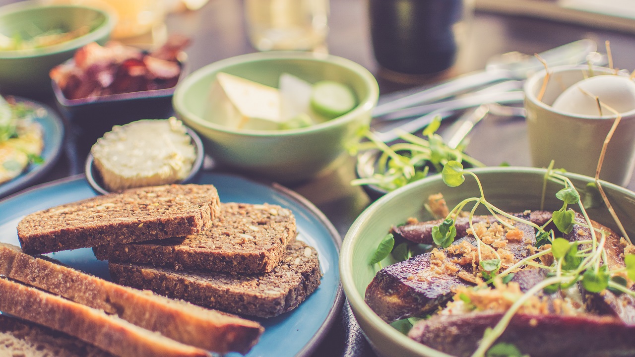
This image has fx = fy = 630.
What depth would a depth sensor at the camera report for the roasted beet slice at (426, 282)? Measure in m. ~0.281 metres
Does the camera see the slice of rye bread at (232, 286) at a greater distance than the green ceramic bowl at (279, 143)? No
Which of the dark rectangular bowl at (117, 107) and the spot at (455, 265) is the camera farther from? The dark rectangular bowl at (117, 107)
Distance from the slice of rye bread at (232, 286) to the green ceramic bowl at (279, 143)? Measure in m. ~0.101 metres
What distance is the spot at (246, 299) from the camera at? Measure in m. ~0.305 metres
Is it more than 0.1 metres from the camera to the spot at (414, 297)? Yes
